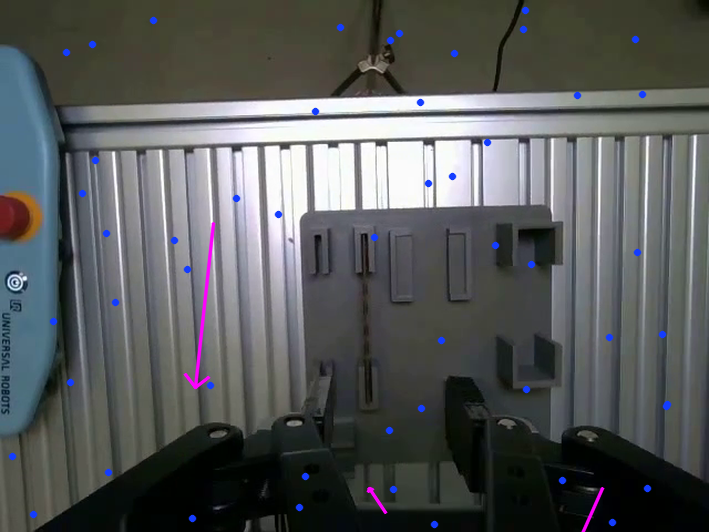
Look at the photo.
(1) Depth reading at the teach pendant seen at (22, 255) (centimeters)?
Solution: Estimated at 32.5 cm.
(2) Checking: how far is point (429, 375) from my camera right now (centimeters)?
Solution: About 36.8 cm.
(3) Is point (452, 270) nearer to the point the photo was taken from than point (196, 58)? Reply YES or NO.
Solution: YES
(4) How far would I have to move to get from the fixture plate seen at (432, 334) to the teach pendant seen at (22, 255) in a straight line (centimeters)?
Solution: Close to 32.3 cm.
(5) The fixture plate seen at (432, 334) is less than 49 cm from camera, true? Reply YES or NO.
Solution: YES
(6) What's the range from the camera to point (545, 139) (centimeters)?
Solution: The camera is 36.2 cm from point (545, 139).
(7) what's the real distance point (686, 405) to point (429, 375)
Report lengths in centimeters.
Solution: Looks like 22.7 cm.
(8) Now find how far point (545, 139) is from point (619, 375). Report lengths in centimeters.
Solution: I get 21.2 cm.
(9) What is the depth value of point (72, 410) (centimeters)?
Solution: It's roughly 37.7 cm from the lens.
